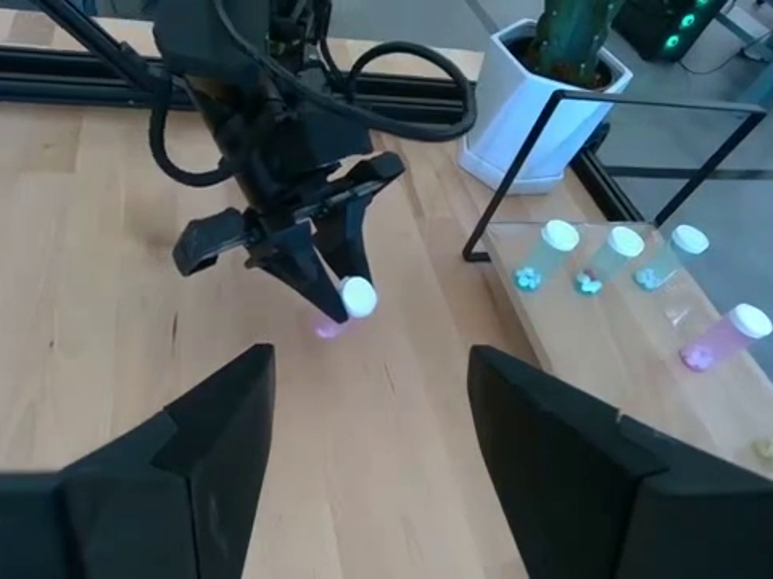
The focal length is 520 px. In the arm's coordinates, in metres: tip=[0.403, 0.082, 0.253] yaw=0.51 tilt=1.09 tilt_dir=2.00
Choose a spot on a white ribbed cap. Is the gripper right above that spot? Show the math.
White ribbed cap: pixel (562, 238)
Where the gripper would land: below the picture
Offset right in the picture ≈ 0.199 m
Offset up in the picture ≈ 0.229 m
Picture right, in the arm's axes = (cos(yaw), sin(yaw)) = (cos(0.51), sin(0.51)) = (0.873, 0.488)
Picture up, in the arm's axes = (-sin(yaw), cos(yaw)) = (-0.488, 0.873)
Move = offset right · picture right + offset up · picture up = 0.199 · (0.873, 0.488) + 0.229 · (-0.488, 0.873) = (0.062, 0.297) m
Goal = tip + move = (0.403, 0.082) + (0.062, 0.297) = (0.465, 0.379) m
Distance to move = √(0.062² + 0.297²) = 0.303 m
Lined up (within 0.02 m)? 0.303 ≥ 0.02, so no
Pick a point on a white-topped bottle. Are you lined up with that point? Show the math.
White-topped bottle: pixel (358, 291)
Where the gripper would land: below the picture
Offset right in the picture ≈ 0.044 m
Offset up in the picture ≈ 0.178 m
Picture right, in the arm's axes = (cos(yaw), sin(yaw)) = (cos(0.51), sin(0.51)) = (0.873, 0.488)
Picture up, in the arm's axes = (-sin(yaw), cos(yaw)) = (-0.488, 0.873)
Move = offset right · picture right + offset up · picture up = 0.044 · (0.873, 0.488) + 0.178 · (-0.488, 0.873) = (-0.048, 0.177) m
Goal = tip + move = (0.403, 0.082) + (-0.048, 0.177) = (0.355, 0.259) m
Distance to move = √((-0.048)² + 0.177²) = 0.183 m
Lined up (within 0.02 m)? 0.183 ≥ 0.02, so no
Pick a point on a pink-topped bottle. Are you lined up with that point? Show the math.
Pink-topped bottle: pixel (744, 327)
Where the gripper would land: below the picture
Offset right in the picture ≈ 0.326 m
Offset up in the picture ≈ 0.166 m
Picture right, in the arm's axes = (cos(yaw), sin(yaw)) = (cos(0.51), sin(0.51)) = (0.873, 0.488)
Picture up, in the arm's axes = (-sin(yaw), cos(yaw)) = (-0.488, 0.873)
Move = offset right · picture right + offset up · picture up = 0.326 · (0.873, 0.488) + 0.166 · (-0.488, 0.873) = (0.204, 0.304) m
Goal = tip + move = (0.403, 0.082) + (0.204, 0.304) = (0.607, 0.386) m
Distance to move = √(0.204² + 0.304²) = 0.366 m
Lined up (within 0.02 m)? 0.366 ≥ 0.02, so no
